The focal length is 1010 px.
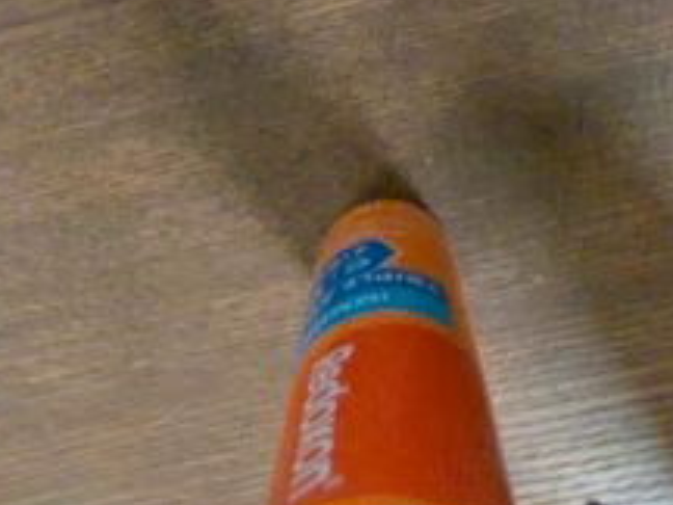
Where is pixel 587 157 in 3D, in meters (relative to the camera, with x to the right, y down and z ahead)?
(0.050, -0.019, 0.200)

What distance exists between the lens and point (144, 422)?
21.9 cm

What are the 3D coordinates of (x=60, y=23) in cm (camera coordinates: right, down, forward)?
(-5.4, -4.5, 19.7)

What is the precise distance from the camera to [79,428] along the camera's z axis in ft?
0.722

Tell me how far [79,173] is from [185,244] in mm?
26

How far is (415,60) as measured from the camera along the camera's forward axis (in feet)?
0.644

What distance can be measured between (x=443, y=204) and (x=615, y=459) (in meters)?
0.068

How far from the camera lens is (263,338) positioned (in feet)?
0.698

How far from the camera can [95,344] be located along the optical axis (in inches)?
8.46

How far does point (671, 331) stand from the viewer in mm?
209

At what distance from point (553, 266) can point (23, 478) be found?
0.404ft

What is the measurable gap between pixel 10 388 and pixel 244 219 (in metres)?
0.063

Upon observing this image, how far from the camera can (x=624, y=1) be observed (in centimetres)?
19.2

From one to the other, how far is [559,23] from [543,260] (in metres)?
0.048

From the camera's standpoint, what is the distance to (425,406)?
109mm

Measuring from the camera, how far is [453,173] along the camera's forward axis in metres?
0.202

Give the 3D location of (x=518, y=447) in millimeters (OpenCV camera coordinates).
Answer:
(39, 41, 218)
